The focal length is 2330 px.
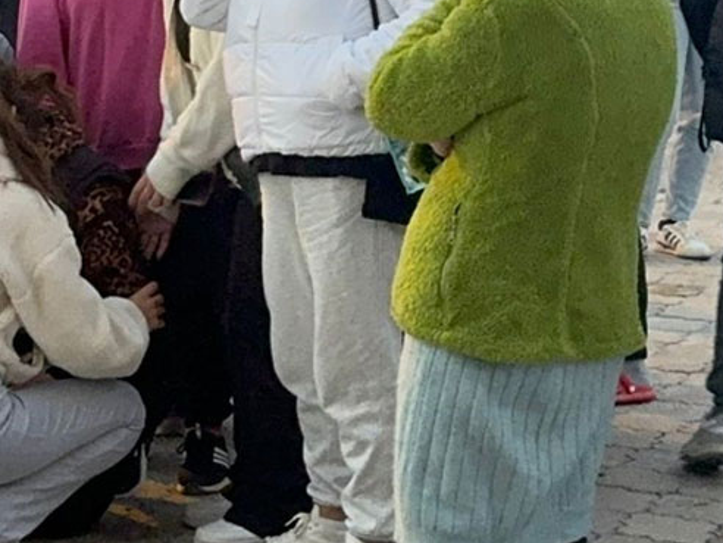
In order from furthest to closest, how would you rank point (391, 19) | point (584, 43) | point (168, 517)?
point (168, 517) → point (391, 19) → point (584, 43)

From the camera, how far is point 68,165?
18.7ft

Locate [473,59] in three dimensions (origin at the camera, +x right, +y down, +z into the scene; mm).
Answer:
(184, -347, 3797)

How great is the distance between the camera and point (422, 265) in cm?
398

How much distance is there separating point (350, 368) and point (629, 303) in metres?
1.15

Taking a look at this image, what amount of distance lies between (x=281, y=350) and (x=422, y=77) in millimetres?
1545

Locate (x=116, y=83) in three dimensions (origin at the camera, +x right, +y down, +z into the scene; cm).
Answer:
(-64, -49, 608)

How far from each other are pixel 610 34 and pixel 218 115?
1.76 metres

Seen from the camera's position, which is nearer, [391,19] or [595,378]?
[595,378]

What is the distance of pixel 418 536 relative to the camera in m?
3.98

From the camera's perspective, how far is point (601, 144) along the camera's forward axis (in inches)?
154

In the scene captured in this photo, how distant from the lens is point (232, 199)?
19.3ft

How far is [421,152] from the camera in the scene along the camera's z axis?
410cm

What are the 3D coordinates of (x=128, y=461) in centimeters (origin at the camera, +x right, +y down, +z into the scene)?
(-57, 46, 575)

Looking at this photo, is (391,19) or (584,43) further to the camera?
(391,19)

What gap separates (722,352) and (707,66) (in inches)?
30.6

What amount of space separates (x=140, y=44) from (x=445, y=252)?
2306 mm

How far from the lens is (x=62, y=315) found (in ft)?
17.5

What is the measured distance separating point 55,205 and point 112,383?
1.65ft

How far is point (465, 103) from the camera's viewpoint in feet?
12.5

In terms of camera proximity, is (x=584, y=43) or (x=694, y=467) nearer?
(x=584, y=43)

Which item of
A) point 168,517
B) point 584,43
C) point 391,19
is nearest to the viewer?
point 584,43

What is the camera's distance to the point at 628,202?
4040mm
